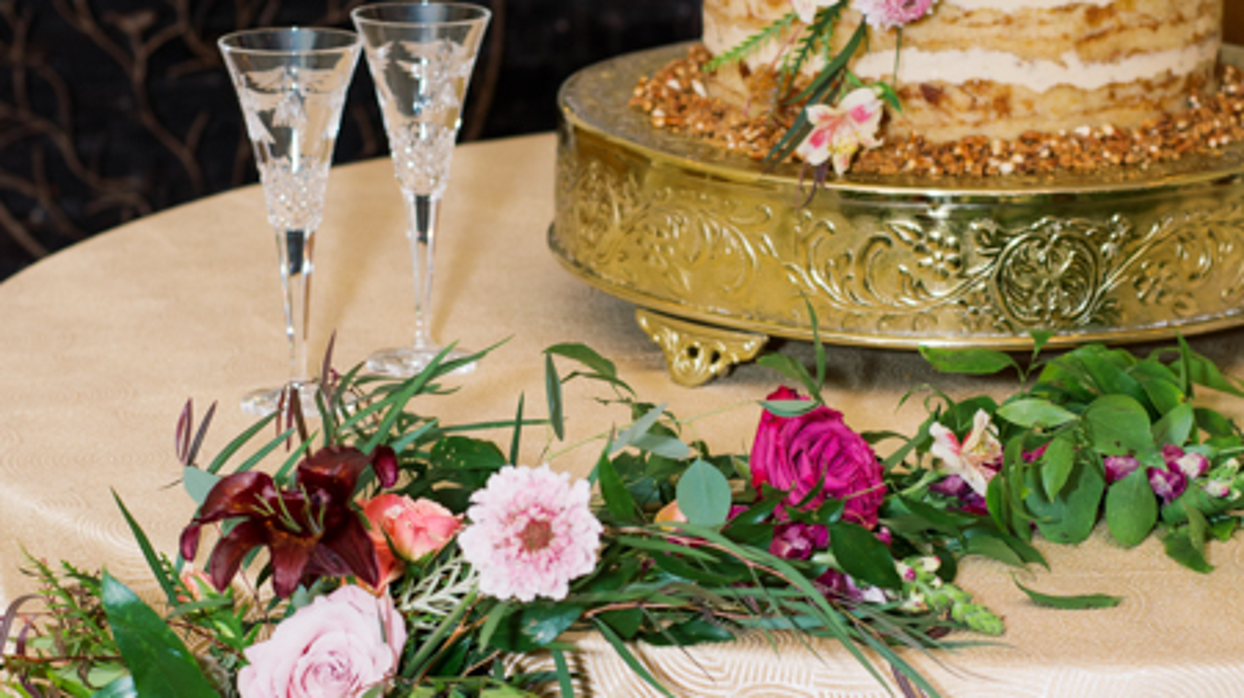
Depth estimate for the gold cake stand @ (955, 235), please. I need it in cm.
Along the camera's viewing axis, the gold cake stand @ (955, 235) is 203 centimetres out.
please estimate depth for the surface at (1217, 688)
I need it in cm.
The surface at (1217, 688) lies at roughly 178 centimetres from the camera.
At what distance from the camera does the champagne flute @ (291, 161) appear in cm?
The champagne flute @ (291, 161) sits 202 centimetres from the camera.
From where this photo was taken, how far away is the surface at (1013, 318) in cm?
In camera coordinates, the surface at (1013, 318) has a depth of 204 centimetres.
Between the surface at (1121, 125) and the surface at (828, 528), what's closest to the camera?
The nearer to the camera, of the surface at (1121, 125) and the surface at (828, 528), is the surface at (828, 528).
